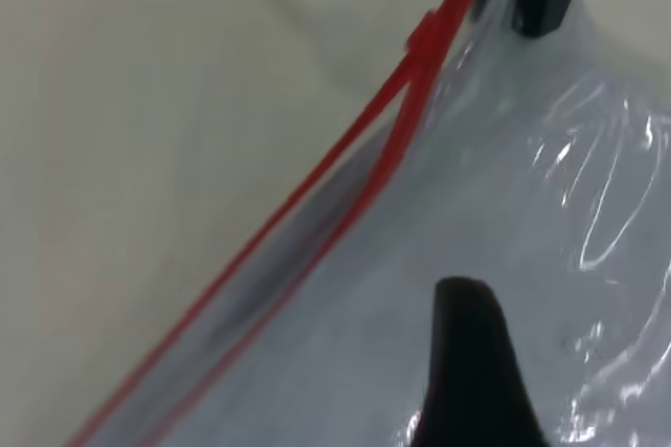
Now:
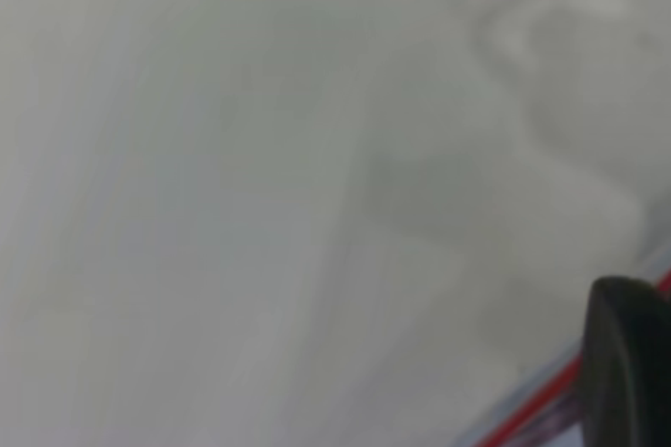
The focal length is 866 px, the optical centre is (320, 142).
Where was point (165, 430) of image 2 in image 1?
[29, 411]
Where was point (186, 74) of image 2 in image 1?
[2, 68]
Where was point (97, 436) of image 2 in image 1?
out of view
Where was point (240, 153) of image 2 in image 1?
[67, 137]
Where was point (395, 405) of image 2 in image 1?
[243, 344]
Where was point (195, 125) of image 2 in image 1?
[18, 117]
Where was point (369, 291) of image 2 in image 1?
[207, 246]
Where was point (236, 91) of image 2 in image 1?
[54, 77]
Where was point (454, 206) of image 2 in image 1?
[276, 154]
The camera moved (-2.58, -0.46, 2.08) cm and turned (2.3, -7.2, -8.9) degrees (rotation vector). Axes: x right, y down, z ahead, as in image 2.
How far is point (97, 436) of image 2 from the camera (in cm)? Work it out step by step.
In image 1: out of view, so can't triangulate
Depth ≈ 30.5 cm
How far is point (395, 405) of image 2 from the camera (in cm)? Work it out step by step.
In image 1: (243, 344)
Lens distortion: small
With the camera's turn undone = (243, 344) rotated by (-2.3, 7.2, 8.9) degrees = (318, 374)
Parallax in x = 318 - 395 = -77 px
Pixels from centre = 318 - 320 = -2 px
Depth = (focal length · move right - pixels from centre · move ahead) / parallax = (866 · (-2.58) - (-2) · 2.08) / (-77) = (-2234.28 - (-4.16)) / (-77) = -2230.12 / (-77) = 29.0 cm
